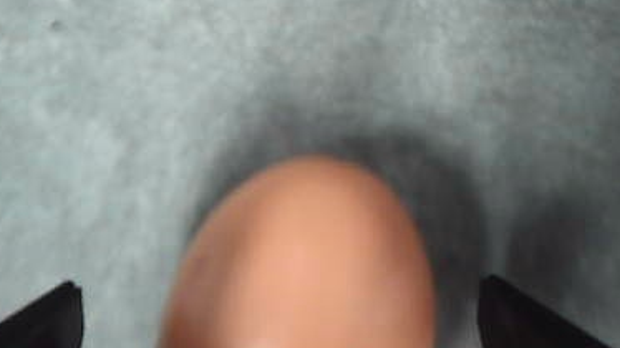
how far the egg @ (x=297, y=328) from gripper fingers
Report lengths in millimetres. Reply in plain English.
Distance from the claw tips to the egg @ (x=297, y=328) is estimated at 17 millimetres.

